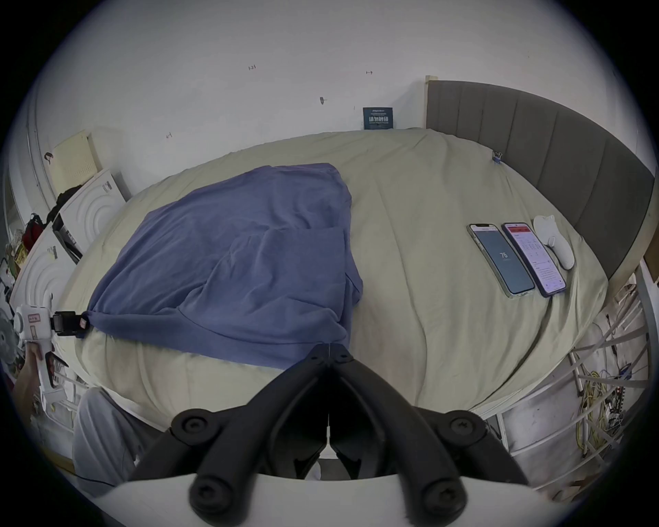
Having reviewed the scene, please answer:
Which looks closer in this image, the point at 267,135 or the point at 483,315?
the point at 483,315

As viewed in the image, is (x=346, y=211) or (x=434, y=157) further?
(x=434, y=157)

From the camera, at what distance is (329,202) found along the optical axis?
321 millimetres

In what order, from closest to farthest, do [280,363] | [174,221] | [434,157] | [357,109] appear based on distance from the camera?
[280,363], [174,221], [434,157], [357,109]

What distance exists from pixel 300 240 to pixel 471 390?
25.9cm

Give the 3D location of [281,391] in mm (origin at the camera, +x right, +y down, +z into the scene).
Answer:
(-19, 50, 64)

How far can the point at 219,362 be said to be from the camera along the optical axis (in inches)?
6.83

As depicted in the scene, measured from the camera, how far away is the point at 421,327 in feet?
0.59

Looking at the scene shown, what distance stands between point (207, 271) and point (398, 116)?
1.22 m

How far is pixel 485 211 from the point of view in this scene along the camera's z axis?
0.29m

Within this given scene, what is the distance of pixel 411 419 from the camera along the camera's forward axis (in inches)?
1.80

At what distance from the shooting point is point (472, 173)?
1.246 feet

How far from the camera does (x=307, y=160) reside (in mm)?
518

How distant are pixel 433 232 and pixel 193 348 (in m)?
0.35

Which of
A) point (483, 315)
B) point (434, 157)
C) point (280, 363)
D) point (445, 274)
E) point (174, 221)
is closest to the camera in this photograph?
point (280, 363)

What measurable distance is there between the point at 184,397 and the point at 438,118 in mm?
1236

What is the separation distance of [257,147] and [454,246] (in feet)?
3.24

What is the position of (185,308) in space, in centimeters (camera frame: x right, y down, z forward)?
(-17.3, 5.4, 18.9)

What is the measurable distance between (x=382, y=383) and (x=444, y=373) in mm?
130

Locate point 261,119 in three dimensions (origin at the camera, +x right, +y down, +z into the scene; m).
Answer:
(-0.378, -0.794, 0.839)

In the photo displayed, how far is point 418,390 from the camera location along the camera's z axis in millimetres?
141

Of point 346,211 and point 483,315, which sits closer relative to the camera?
point 483,315

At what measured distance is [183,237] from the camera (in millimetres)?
313
